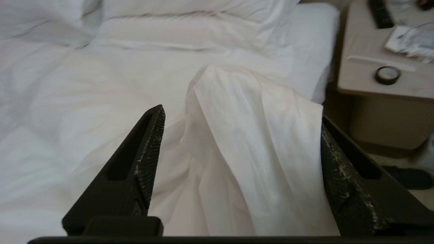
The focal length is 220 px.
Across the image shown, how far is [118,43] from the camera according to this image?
2.803 ft

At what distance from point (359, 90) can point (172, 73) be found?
55.3 cm

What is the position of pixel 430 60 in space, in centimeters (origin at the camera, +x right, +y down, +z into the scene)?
(59.8, -17.2, 60.1)

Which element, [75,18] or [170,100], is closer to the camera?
[170,100]

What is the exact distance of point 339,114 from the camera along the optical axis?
1.165 metres

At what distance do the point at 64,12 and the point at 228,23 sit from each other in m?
0.664

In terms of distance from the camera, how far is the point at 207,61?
701mm

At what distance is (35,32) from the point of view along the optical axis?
999 mm

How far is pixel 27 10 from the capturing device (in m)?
0.937

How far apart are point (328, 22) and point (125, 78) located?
714mm

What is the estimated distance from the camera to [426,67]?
0.596 metres

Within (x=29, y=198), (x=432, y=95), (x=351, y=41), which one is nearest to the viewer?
(x=29, y=198)

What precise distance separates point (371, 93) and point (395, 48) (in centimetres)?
18.3

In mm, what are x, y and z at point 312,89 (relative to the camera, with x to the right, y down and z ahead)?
(262, -90, 591)

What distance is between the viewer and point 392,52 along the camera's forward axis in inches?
25.74

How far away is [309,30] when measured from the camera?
700 mm

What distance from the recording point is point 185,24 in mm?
731

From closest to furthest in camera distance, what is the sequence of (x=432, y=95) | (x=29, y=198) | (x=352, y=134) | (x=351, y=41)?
(x=29, y=198) → (x=432, y=95) → (x=351, y=41) → (x=352, y=134)

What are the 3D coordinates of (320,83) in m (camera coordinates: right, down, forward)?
(0.304, -0.112, 0.633)

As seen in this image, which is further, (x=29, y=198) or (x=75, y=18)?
(x=75, y=18)

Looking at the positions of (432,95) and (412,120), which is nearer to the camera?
(432,95)

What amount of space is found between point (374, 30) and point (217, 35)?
0.531 metres

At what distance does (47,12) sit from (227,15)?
29.06 inches
